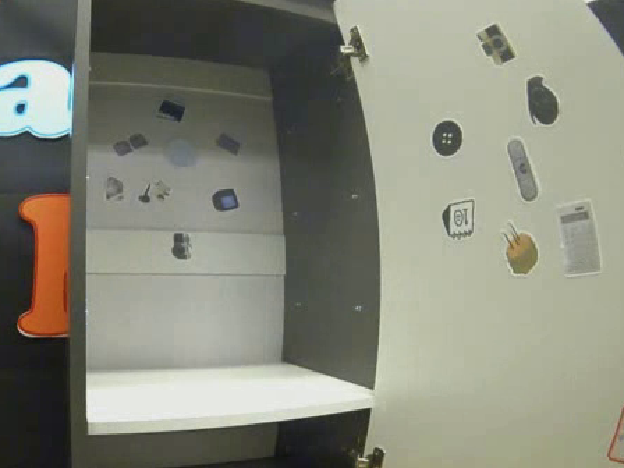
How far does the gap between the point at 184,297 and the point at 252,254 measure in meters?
0.149

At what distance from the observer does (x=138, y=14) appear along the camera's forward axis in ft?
1.886

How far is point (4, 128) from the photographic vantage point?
743 mm

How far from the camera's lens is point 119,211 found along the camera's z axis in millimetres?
661

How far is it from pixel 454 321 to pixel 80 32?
1.693 ft

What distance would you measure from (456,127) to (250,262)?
1.478ft

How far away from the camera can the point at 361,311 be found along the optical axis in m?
0.589

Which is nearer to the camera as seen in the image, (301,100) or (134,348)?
(134,348)

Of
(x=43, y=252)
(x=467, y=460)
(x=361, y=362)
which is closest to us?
(x=467, y=460)

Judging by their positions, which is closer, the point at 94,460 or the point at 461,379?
the point at 461,379

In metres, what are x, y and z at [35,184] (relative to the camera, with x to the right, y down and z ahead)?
(-0.526, -0.127, 0.747)

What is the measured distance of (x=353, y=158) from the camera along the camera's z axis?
24.97 inches

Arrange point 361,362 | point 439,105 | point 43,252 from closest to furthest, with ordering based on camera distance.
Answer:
point 439,105 → point 361,362 → point 43,252

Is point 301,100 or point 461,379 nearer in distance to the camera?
point 461,379

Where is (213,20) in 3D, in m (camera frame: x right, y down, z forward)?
(-0.111, -0.383, 0.626)

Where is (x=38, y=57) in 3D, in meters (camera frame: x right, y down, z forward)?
(-0.570, -0.501, 0.830)

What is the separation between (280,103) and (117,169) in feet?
1.128

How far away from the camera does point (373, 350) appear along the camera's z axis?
54.8cm

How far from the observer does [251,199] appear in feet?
2.603

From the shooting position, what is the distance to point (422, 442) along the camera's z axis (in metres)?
0.423

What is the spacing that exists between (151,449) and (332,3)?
0.867m

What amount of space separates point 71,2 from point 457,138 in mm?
1053

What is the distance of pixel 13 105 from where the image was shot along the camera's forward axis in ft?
2.511
